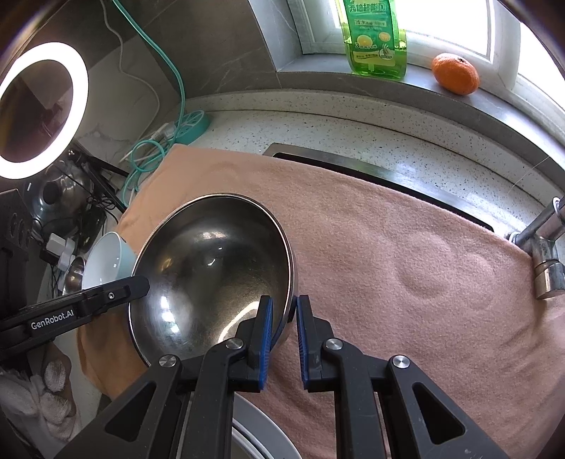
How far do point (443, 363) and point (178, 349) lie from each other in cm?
21.7

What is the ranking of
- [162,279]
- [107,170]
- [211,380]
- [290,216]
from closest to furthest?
1. [211,380]
2. [162,279]
3. [290,216]
4. [107,170]

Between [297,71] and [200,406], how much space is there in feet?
1.37

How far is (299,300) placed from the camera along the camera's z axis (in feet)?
0.38

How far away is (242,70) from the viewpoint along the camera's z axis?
32.2 cm

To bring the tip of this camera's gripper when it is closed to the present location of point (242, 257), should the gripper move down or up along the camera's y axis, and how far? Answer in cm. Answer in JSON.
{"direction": "up", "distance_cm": 2.7}

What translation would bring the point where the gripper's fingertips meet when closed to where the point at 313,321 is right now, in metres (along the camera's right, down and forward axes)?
(0.013, -0.001, -0.032)

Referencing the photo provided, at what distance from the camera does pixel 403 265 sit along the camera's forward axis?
6.68 inches

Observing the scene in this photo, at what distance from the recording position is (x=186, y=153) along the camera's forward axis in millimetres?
337

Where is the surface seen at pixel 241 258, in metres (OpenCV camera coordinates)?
(-0.033, 0.010, 0.166)

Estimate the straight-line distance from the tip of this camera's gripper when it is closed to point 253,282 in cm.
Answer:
3.7

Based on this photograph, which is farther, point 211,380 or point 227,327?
point 227,327

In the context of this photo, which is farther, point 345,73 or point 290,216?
point 345,73

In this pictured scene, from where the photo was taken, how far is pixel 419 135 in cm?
25.7

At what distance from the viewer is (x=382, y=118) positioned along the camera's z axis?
273 millimetres

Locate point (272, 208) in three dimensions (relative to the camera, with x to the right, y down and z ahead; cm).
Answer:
(-1.2, -4.0, 23.1)

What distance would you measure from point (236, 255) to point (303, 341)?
0.10 m

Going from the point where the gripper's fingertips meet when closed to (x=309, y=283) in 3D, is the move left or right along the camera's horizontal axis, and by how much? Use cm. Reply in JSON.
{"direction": "right", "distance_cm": 2.1}

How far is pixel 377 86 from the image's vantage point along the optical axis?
238mm

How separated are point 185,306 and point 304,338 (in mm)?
125

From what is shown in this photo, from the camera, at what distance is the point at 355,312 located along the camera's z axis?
0.16m

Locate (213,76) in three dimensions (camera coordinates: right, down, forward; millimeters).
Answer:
(-157, -378, 362)

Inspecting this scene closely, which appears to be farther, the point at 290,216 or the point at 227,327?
the point at 290,216

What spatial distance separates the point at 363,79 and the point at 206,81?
14.25 inches

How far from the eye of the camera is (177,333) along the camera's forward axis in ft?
0.51

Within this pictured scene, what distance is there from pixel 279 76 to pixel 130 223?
0.37 metres

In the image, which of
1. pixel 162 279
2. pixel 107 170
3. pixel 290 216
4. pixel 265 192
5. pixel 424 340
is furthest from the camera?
pixel 107 170
